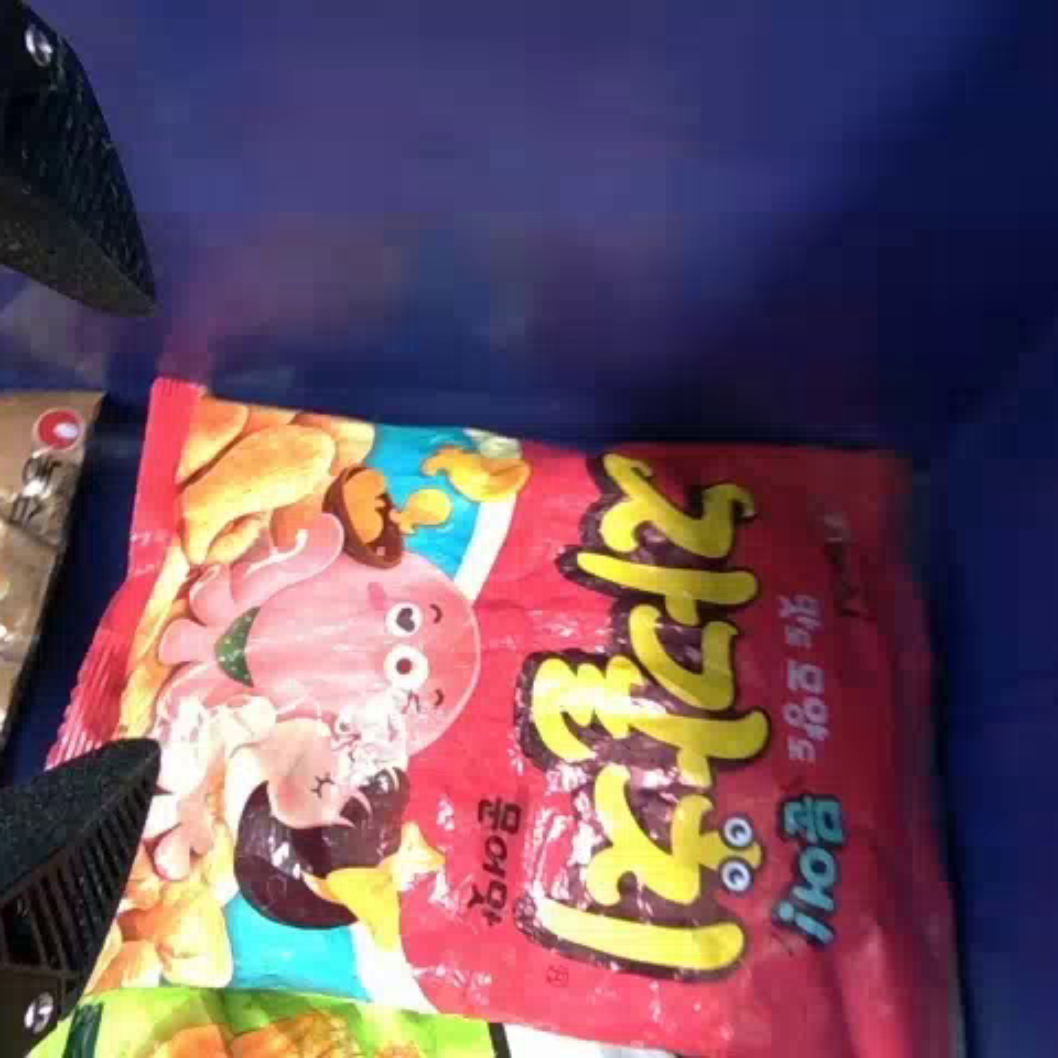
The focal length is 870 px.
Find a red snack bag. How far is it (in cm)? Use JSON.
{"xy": [545, 737], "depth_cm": 20.5}
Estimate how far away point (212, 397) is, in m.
0.283
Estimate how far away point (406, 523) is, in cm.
22.8
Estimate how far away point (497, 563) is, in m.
0.222
